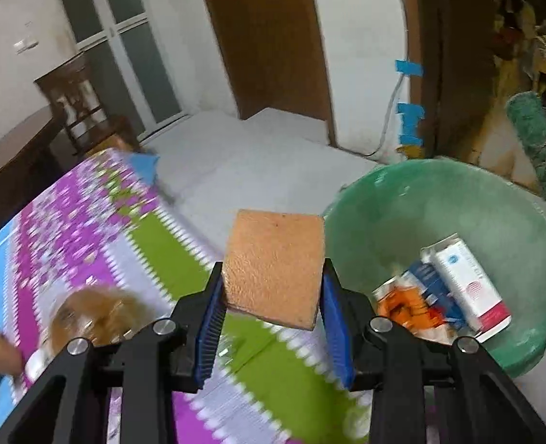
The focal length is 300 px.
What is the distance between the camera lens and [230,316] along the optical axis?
21.5 centimetres

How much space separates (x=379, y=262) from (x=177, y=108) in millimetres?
2544

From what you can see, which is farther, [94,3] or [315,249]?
[94,3]

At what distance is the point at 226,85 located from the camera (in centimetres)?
201.8

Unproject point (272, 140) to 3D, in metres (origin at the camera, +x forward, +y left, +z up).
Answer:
(1.830, 0.006, 0.520)

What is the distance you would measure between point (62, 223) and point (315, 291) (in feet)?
1.427

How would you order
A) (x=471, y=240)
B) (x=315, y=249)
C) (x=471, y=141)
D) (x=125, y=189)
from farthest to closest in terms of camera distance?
(x=471, y=141) → (x=125, y=189) → (x=471, y=240) → (x=315, y=249)

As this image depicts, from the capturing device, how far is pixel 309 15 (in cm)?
112.0

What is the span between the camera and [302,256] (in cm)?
11.1

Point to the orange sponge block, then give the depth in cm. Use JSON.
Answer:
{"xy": [274, 267], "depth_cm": 10.9}

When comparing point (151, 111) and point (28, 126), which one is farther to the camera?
point (151, 111)

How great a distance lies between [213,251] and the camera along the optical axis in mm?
269

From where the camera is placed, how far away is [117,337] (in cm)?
18.5

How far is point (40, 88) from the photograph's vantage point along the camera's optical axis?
1425 millimetres

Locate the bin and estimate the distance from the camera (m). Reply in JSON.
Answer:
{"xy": [527, 219], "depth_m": 0.226}

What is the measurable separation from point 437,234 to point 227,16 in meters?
1.961

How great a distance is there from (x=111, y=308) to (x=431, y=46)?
1.301 meters

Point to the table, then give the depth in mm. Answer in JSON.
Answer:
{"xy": [156, 267], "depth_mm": 268}

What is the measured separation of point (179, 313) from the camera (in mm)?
88

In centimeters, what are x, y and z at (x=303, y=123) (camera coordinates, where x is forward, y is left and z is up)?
(188.8, -20.3, 65.3)
